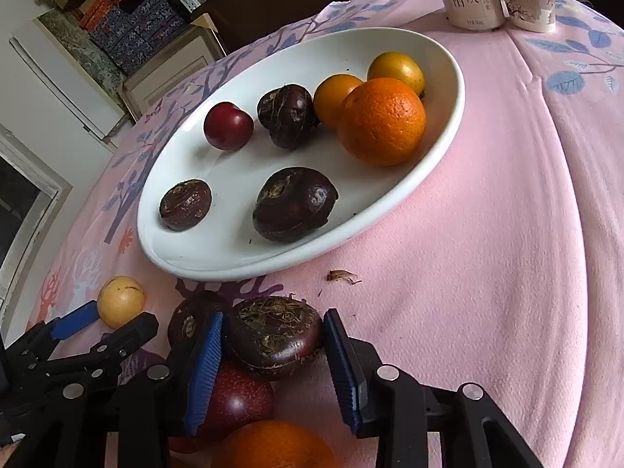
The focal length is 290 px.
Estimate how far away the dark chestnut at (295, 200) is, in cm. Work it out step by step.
Physical span ≈ 3.9 cm
Edges: (277, 241), (311, 169)
Span in pixels = √((311 − 277)² + (241 − 169)²) = 80 px
Depth = focal length × physical span / span in pixels = 290 × 3.9 / 80 = 14.1 cm
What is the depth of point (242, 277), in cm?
12.1
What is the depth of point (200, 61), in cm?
101.0
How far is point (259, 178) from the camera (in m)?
0.199
